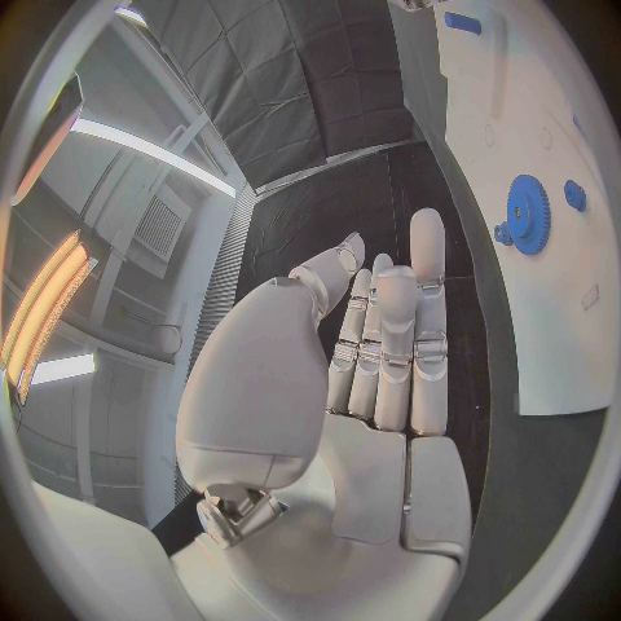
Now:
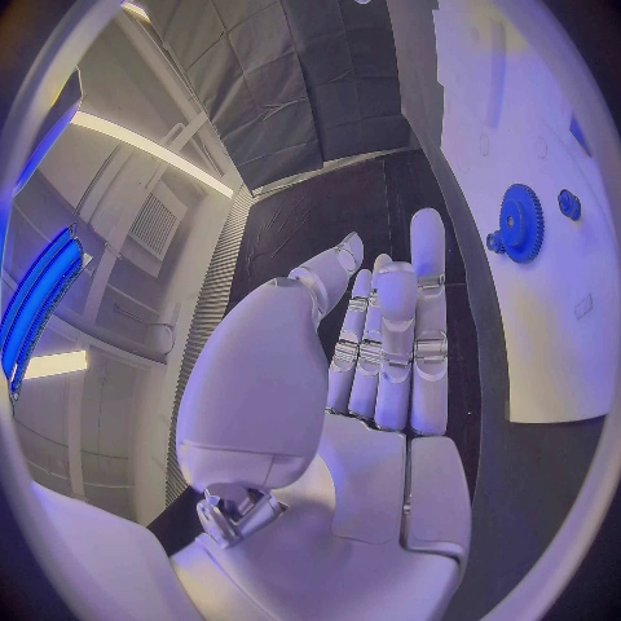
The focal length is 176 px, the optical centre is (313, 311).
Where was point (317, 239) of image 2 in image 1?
[322, 236]
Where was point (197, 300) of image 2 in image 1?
[203, 300]
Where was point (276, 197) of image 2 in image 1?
[279, 194]
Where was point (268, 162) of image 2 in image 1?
[271, 160]
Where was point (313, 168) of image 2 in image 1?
[316, 165]
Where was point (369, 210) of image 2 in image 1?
[374, 204]
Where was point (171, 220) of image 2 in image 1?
[176, 221]
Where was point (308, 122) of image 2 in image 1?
[310, 118]
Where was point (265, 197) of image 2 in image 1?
[269, 195]
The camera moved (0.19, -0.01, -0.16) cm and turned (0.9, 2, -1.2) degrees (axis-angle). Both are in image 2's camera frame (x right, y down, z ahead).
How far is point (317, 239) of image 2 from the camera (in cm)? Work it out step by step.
Match in image 1: (322, 236)
Lens distortion: too large to triangulate
Depth ≈ 91.9 cm
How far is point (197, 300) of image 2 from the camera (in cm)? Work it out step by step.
Match in image 1: (203, 300)
Lens distortion: too large to triangulate
Depth ≈ 120.7 cm
